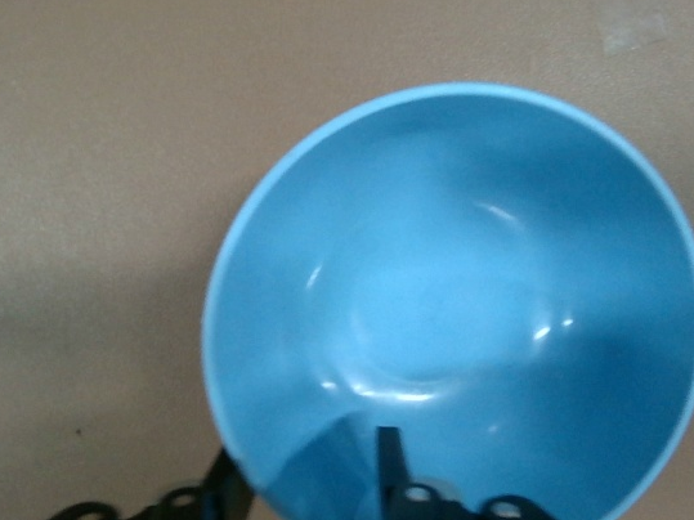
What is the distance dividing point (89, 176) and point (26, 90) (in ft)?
0.11

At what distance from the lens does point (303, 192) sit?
0.456 ft

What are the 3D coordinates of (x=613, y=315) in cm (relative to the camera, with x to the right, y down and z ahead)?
(7.9, 1.7, 14.7)

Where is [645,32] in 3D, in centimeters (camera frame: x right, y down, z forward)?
(10.7, -8.1, 17.7)

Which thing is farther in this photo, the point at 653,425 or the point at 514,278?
the point at 514,278

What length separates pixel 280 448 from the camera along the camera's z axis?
0.465 ft

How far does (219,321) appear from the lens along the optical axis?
127mm

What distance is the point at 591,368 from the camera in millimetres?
155

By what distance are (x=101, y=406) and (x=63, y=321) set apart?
0.109 feet

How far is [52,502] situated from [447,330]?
0.16 meters

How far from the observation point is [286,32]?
17.1 centimetres

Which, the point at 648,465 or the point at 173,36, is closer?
the point at 648,465

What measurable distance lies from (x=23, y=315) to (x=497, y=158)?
167 mm

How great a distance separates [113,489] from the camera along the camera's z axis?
182 millimetres

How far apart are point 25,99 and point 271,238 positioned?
104 mm

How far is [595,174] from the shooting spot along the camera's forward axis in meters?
0.13

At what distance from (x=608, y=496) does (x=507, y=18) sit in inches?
6.12

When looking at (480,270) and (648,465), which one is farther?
(480,270)

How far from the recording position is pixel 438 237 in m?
0.17

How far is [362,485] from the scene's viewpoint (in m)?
0.15

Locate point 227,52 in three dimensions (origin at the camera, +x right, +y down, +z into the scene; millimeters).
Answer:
(-41, -71, 170)
